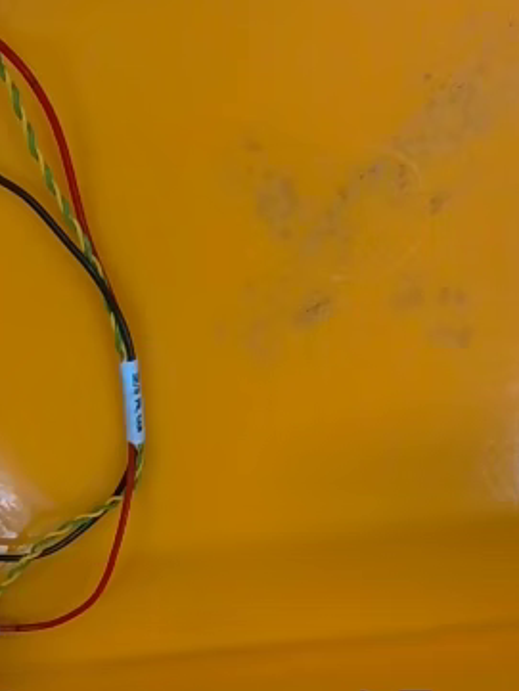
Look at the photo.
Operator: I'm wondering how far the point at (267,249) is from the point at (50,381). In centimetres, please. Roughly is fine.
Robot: 7 cm or so.
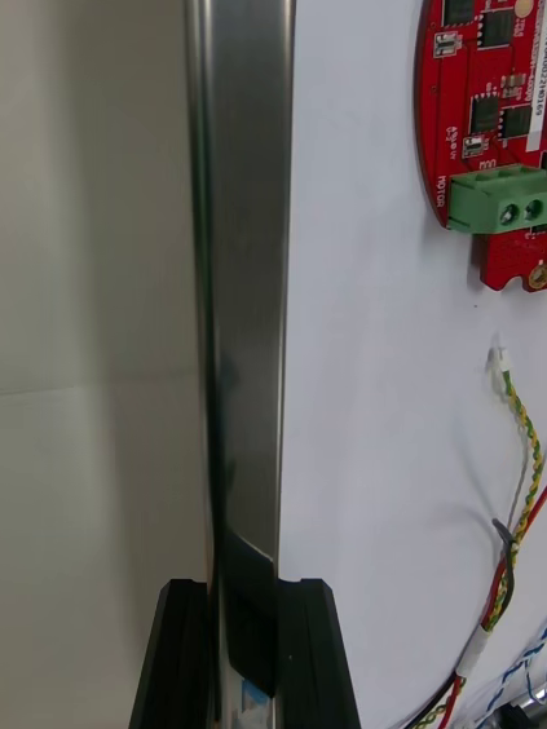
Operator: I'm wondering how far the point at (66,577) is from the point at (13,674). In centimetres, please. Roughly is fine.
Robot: 4 cm or so.
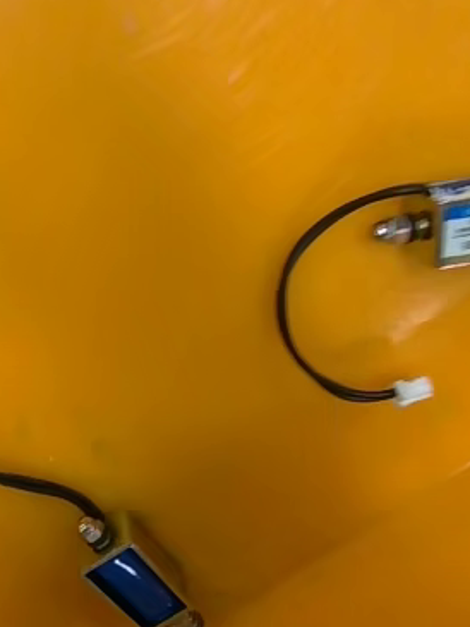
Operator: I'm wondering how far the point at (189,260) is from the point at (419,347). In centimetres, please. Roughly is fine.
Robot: 6 cm or so.
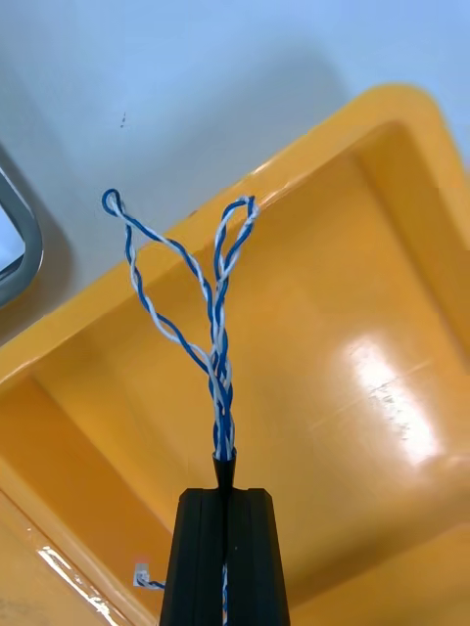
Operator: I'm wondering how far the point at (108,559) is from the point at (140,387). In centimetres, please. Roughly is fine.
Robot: 11 cm or so.
